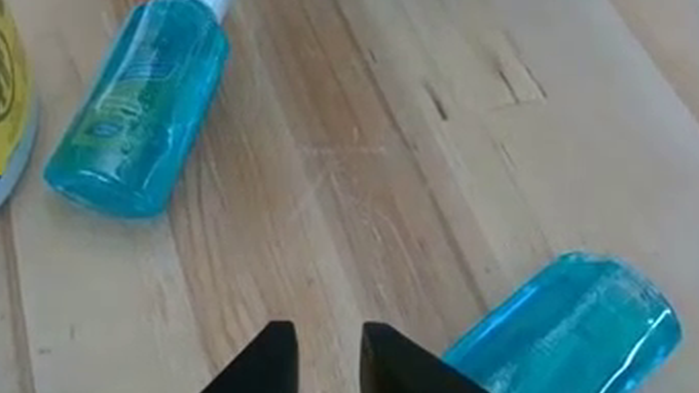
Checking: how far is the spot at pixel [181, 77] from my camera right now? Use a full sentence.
Judging by eye, the spot at pixel [181, 77] is 7.5 inches from the camera.
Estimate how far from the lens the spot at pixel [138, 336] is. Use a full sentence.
Measured from the camera, the spot at pixel [138, 336] is 6.7 inches away.
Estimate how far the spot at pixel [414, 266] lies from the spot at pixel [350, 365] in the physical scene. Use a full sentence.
distance from the spot at pixel [350, 365] to the spot at pixel [414, 266] is roughly 1.4 inches
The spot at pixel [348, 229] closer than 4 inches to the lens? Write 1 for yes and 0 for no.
0
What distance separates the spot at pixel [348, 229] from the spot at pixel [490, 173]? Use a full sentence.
The spot at pixel [348, 229] and the spot at pixel [490, 173] are 2.0 inches apart.
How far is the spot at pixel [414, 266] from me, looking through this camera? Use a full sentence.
The distance between the lens and the spot at pixel [414, 266] is 7.6 inches.
